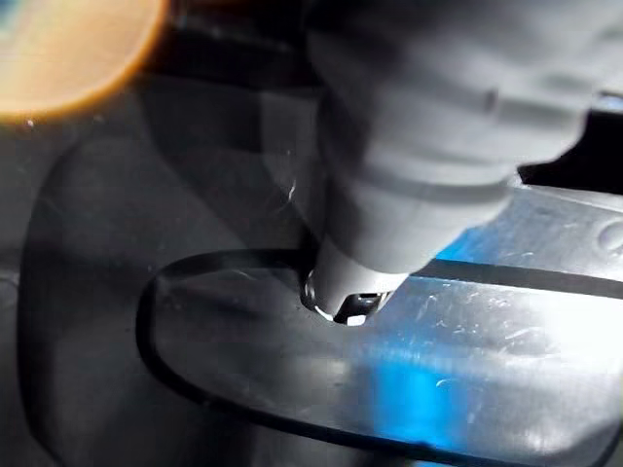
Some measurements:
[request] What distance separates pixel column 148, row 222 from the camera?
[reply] Roughly 12.4 cm from the viewpoint.
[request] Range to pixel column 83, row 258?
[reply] That's 12.3 cm.
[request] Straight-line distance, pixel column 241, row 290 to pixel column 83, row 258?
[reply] Close to 6.6 cm.
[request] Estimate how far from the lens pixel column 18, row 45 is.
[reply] The depth is 8.1 cm.
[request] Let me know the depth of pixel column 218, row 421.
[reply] Estimated at 13.7 cm.
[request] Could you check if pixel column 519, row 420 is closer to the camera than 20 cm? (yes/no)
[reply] yes
